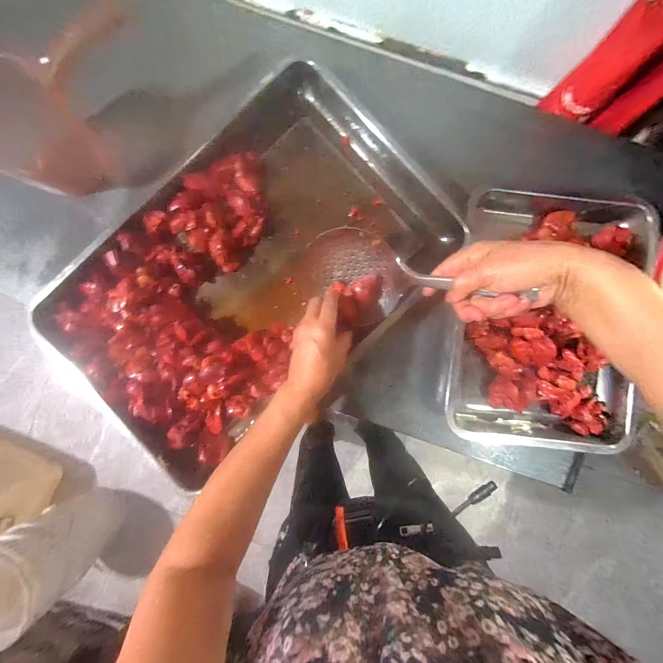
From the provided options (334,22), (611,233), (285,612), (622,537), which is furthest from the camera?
(622,537)

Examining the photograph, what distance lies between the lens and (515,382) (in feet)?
1.44

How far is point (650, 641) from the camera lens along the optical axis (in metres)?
1.28

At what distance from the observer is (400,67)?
46.9cm

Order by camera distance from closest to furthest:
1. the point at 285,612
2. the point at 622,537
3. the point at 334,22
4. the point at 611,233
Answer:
the point at 285,612, the point at 611,233, the point at 334,22, the point at 622,537

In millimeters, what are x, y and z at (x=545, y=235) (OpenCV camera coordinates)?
(340, -152, 447)

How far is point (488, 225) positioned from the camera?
18.12 inches

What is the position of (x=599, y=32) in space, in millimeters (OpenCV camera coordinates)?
(445, -496, 467)

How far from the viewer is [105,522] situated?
1.19 m

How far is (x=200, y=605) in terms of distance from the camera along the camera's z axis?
0.24 meters

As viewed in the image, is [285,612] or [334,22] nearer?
[285,612]

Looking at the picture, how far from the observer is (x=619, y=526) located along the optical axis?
4.387 feet

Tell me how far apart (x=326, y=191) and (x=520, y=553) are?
176.7cm

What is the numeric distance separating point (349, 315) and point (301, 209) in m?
0.20

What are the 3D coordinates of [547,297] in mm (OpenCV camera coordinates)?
(203, -32, 264)

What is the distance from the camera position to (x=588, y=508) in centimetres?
137.2

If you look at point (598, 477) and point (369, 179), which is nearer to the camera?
point (369, 179)

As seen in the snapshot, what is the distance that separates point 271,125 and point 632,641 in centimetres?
243.2

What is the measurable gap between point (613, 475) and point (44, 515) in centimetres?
246.3

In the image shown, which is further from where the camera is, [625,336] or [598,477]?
[598,477]

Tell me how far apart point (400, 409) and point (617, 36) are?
66.2 centimetres

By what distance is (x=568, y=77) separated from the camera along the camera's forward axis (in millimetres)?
525

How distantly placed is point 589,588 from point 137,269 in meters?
2.20
